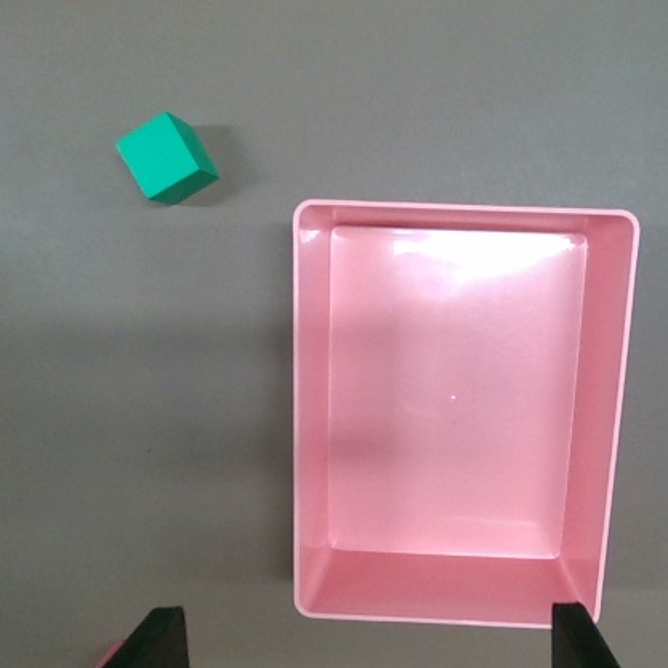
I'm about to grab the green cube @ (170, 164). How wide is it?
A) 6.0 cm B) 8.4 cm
A)
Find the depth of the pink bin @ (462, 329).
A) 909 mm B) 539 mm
B)
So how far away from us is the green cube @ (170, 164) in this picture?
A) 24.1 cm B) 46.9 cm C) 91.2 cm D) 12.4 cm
B)
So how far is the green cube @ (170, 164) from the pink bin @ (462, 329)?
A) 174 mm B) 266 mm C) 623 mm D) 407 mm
B)
